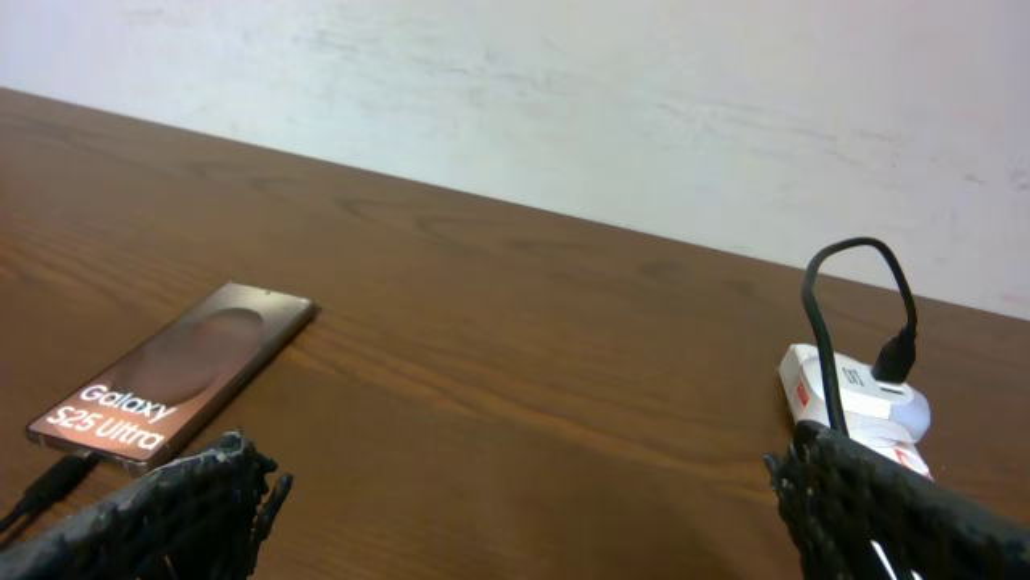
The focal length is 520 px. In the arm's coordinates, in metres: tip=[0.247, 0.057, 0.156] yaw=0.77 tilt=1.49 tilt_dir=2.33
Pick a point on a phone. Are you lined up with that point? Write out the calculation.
Phone: at (137, 411)
Spot straight below the gripper: below the picture
Error right in the picture ≈ -0.192 m
Error up in the picture ≈ 0.150 m
Picture right, in the arm's axes = (cos(yaw), sin(yaw)) = (cos(0.77), sin(0.77)) = (0.718, 0.696)
Picture up, in the arm's axes = (-sin(yaw), cos(yaw)) = (-0.696, 0.718)
Move = error right * picture right + error up * picture up = -0.192 * (0.718, 0.696) + 0.150 * (-0.696, 0.718) = (-0.242, -0.026) m
Target = tip + move = (0.247, 0.057) + (-0.242, -0.026) = (0.005, 0.031) m
Distance to move = sqrt((-0.242)^2 + (-0.026)^2) = 0.243 m
Lined up (within 0.02 m)? 0.243 >= 0.02, so no
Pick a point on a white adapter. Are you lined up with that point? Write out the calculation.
White adapter: at (885, 405)
Spot straight below the gripper: below the picture
Error right in the picture ≈ 0.226 m
Error up in the picture ≈ 0.160 m
Picture right, in the arm's axes = (cos(yaw), sin(yaw)) = (cos(0.77), sin(0.77)) = (0.718, 0.696)
Picture up, in the arm's axes = (-sin(yaw), cos(yaw)) = (-0.696, 0.718)
Move = error right * picture right + error up * picture up = 0.226 * (0.718, 0.696) + 0.160 * (-0.696, 0.718) = (0.051, 0.272) m
Target = tip + move = (0.247, 0.057) + (0.051, 0.272) = (0.298, 0.329) m
Distance to move = sqrt(0.051^2 + 0.272^2) = 0.277 m
Lined up (within 0.02 m)? 0.277 >= 0.02, so no
